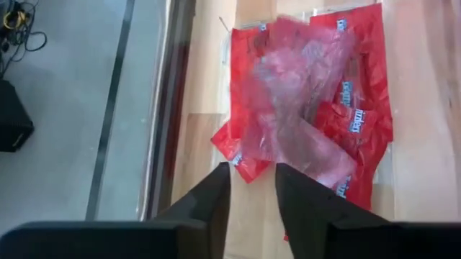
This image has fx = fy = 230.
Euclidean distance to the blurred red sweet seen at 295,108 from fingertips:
88 mm
